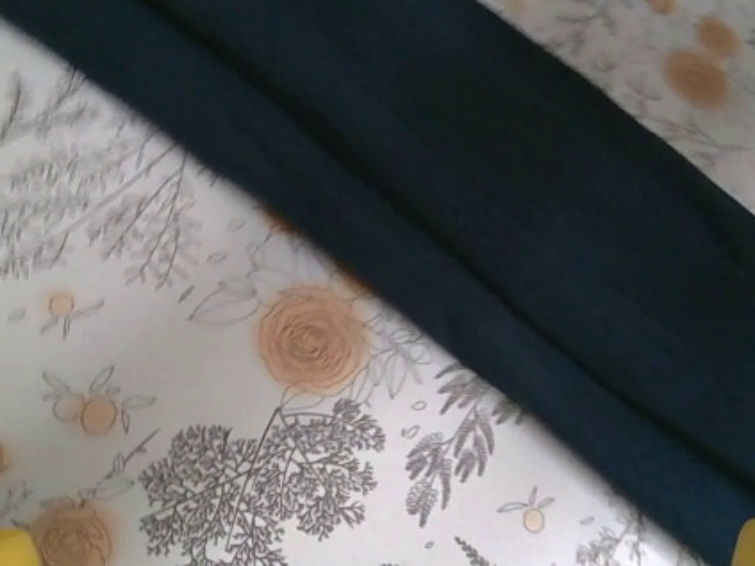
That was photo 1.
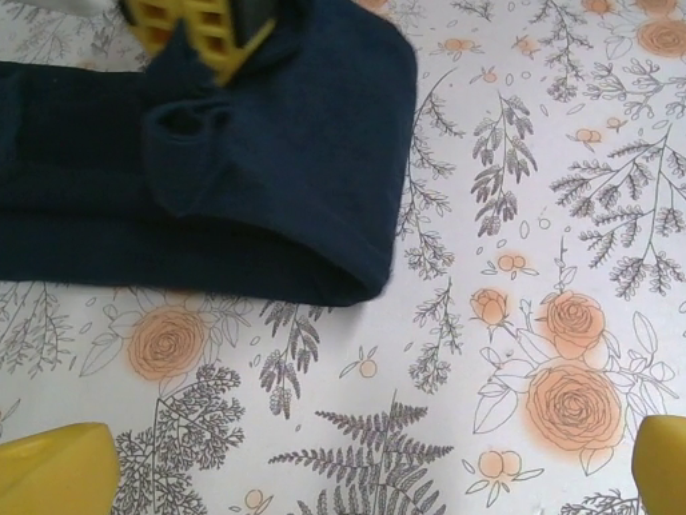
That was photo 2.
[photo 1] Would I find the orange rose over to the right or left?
left

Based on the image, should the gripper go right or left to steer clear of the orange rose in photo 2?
left

